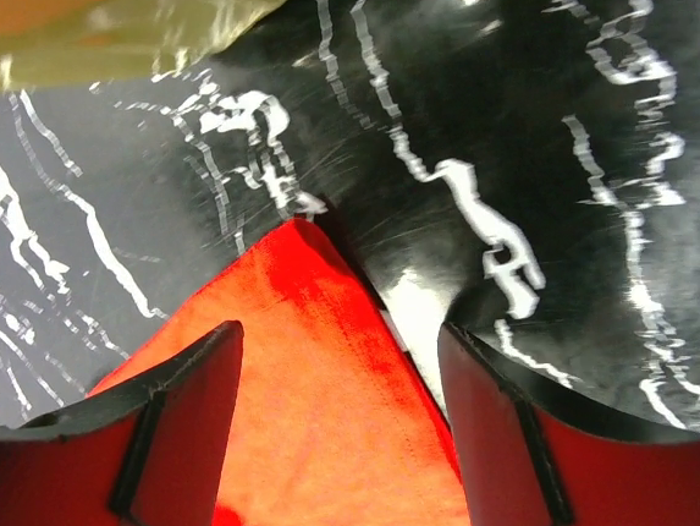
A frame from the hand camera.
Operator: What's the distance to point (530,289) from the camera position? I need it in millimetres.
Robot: about 140 mm
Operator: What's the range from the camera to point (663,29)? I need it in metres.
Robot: about 0.106 m
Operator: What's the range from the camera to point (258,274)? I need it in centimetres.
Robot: about 16.7 cm
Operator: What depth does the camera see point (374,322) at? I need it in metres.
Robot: about 0.160 m
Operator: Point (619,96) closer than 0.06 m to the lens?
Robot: no
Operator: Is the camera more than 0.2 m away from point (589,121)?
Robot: no
